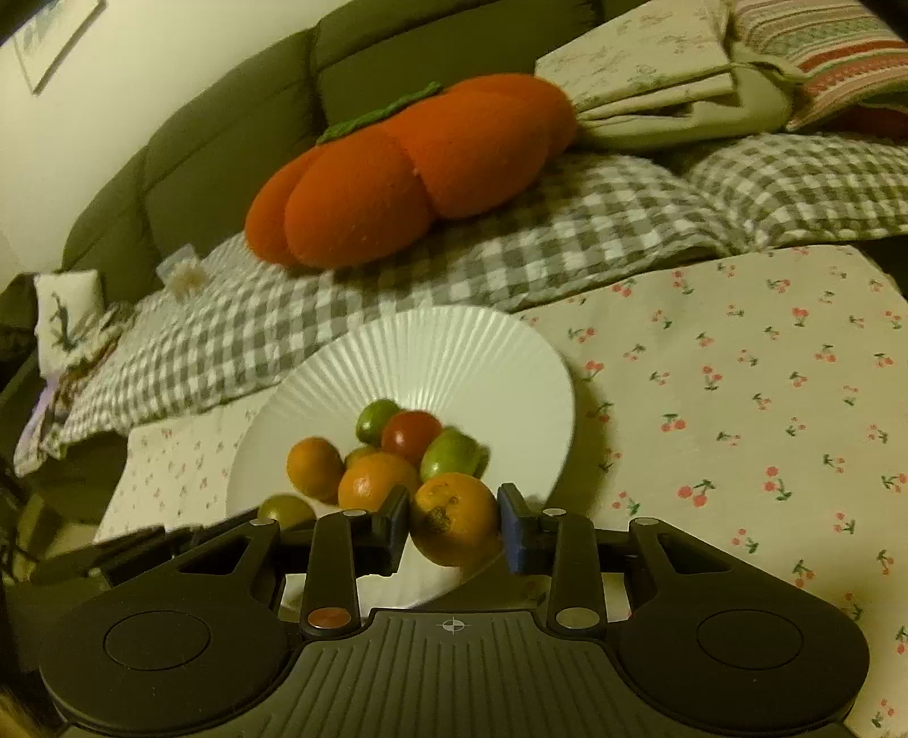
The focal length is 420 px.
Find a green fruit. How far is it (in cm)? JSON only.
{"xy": [452, 452], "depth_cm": 20.6}
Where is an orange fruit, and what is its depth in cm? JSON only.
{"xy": [452, 511], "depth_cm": 12.2}
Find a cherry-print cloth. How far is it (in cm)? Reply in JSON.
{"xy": [742, 390], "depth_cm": 20.0}
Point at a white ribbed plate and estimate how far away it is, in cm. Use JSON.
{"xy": [480, 370], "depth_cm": 25.7}
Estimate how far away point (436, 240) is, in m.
0.352
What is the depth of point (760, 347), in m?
0.211
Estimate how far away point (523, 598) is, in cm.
17.3
